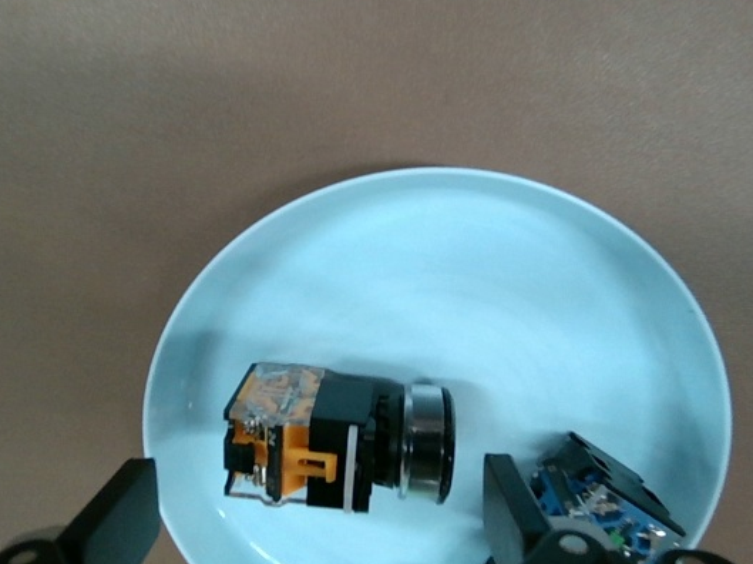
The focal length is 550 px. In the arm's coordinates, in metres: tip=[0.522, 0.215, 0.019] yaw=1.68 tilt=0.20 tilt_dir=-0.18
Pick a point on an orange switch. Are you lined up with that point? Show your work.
Orange switch: pixel (333, 440)
Going straight down, the gripper lands at: (324, 467)
Gap right in the image ~ 0.003 m
Gap up in the image ~ 0.013 m
Image right, in the arm's axes = (cos(yaw), sin(yaw)) = (cos(1.68), sin(1.68)) = (-0.109, 0.994)
Image up, in the arm's axes = (-sin(yaw), cos(yaw)) = (-0.994, -0.109)
Move = gap right * image right + gap up * image up = 0.003 * (-0.109, 0.994) + 0.013 * (-0.994, -0.109) = (-0.013, 0.002) m
Target = tip + move = (0.522, 0.215) + (-0.013, 0.002) = (0.509, 0.217) m
Distance to move = sqrt((-0.013)**2 + 0.002**2) = 0.013 m
Lined up (within 0.02 m)? 0.013 < 0.02, so yes
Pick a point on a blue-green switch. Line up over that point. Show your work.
Blue-green switch: pixel (602, 502)
Going straight down, the gripper lands at: (324, 467)
Gap right in the image ~ 0.083 m
Gap up in the image ~ -0.013 m
Image right, in the arm's axes = (cos(yaw), sin(yaw)) = (cos(1.68), sin(1.68)) = (-0.109, 0.994)
Image up, in the arm's axes = (-sin(yaw), cos(yaw)) = (-0.994, -0.109)
Move = gap right * image right + gap up * image up = 0.083 * (-0.109, 0.994) + (-0.013) * (-0.994, -0.109) = (0.004, 0.084) m
Target = tip + move = (0.522, 0.215) + (0.004, 0.084) = (0.526, 0.299) m
Distance to move = sqrt(0.004**2 + 0.084**2) = 0.084 m
Lined up before the move (within 0.02 m)? 0.084 >= 0.02, so no
